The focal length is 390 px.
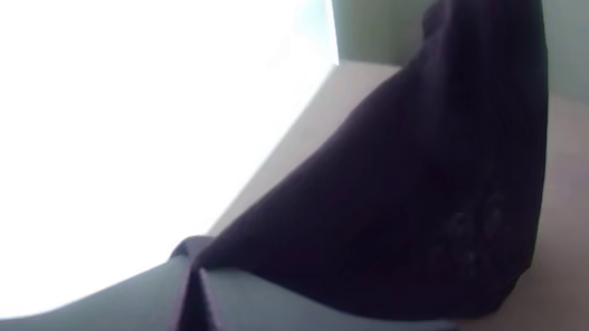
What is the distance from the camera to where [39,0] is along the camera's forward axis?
0.350 metres

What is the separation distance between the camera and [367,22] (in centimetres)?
146.6

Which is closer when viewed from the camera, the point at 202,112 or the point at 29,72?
the point at 29,72

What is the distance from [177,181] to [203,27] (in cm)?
27.4

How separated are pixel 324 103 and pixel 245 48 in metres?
0.197

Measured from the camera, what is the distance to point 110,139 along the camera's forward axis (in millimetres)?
493

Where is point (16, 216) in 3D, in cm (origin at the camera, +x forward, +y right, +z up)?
(37.5, -33.1, -6.4)

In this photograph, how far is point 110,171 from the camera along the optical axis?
19.81 inches

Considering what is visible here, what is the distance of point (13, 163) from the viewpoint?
364 millimetres

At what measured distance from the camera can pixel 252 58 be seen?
77.7 cm

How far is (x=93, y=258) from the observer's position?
0.500 m

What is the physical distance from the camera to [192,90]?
0.632 m

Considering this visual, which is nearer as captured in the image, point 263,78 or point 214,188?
point 214,188

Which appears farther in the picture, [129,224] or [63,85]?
[129,224]

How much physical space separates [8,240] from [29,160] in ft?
0.350

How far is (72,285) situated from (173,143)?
0.927ft

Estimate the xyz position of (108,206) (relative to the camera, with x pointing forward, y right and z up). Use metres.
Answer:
(0.512, -0.267, -0.061)
